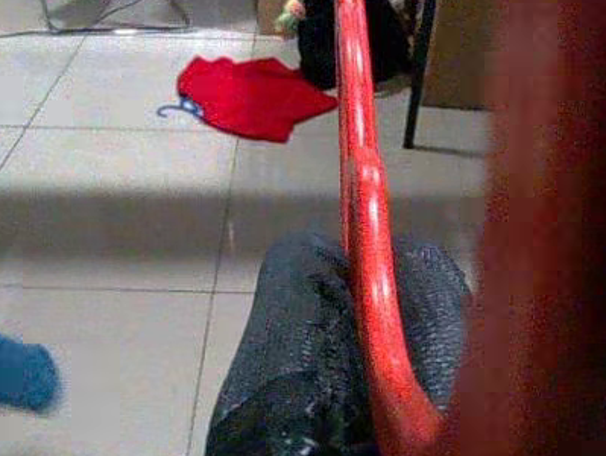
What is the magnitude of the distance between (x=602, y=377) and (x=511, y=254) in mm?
14

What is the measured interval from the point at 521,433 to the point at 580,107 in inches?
1.20

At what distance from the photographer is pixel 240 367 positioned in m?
0.07

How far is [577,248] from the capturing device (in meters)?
0.06

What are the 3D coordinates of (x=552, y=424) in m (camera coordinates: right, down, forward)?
(0.023, 0.018, 0.056)

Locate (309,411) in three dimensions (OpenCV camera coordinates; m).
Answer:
(0.001, 0.019, 0.063)

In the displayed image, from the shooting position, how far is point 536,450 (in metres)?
0.06

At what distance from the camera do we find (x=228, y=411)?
0.204ft

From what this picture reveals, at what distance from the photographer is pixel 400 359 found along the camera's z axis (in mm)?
66

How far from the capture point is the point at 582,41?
0.05 metres

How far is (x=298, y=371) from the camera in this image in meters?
0.06

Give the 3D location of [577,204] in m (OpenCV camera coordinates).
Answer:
(0.025, -0.002, 0.055)

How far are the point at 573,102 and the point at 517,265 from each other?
0.02m

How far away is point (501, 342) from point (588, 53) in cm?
2.8

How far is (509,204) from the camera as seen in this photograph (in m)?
0.06

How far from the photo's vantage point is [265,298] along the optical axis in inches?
3.05

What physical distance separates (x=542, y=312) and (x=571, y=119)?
18mm
